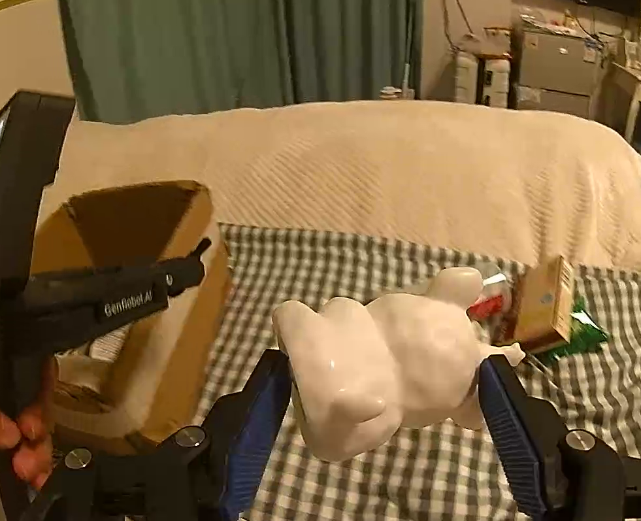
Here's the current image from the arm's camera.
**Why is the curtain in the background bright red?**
The curtain isn't red; it is a dull green.

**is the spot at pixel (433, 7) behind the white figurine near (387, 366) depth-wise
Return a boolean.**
true

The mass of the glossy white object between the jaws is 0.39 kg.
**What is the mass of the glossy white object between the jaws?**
0.39 kg

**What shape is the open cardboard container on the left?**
A rectangular box

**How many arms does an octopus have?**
An octopus has eight arms.

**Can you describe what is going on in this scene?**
A gripper with two dark jaws is at a glossy white animal-shaped object above a checkered cloth. An open cardboard box sits on the left, and a few small packages lie on the right. Behind them are a cream-coloured quilted cover, a curtain and some furniture.

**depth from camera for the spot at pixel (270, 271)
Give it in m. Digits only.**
0.509

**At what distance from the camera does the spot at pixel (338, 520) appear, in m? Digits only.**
0.274

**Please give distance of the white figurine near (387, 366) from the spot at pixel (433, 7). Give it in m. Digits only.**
2.293

